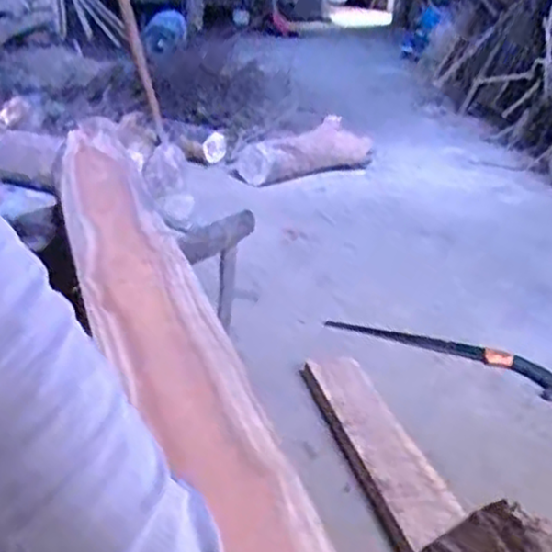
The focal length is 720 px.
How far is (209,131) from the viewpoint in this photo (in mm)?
2593

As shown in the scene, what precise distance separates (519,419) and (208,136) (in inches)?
64.01

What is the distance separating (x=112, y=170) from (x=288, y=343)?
54.0cm

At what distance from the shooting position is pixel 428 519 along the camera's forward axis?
1.048 metres

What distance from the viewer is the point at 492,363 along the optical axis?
1488 millimetres

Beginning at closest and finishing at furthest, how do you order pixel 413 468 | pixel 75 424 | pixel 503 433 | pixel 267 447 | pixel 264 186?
1. pixel 75 424
2. pixel 267 447
3. pixel 413 468
4. pixel 503 433
5. pixel 264 186

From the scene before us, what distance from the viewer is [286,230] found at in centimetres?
205.0

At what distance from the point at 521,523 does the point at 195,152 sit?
221.4 centimetres

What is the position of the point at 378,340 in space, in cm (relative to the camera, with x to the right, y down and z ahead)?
(22.5, 14.0, 155.9)

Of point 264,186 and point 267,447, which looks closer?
point 267,447

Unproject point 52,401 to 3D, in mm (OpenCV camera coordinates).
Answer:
(-102, 57, 328)

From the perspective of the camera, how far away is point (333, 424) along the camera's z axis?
1.281 m

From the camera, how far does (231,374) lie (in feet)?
2.251

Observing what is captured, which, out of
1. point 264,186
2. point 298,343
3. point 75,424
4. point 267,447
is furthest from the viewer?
point 264,186

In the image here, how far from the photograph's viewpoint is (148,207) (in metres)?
1.086

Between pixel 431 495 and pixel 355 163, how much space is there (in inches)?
66.85

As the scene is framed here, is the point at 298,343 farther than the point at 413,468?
Yes

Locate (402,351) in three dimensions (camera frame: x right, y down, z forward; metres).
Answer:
(0.273, 0.162, 1.539)

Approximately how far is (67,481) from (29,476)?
0.017 meters

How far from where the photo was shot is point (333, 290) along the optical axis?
179.5 cm

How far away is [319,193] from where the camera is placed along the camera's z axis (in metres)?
2.476
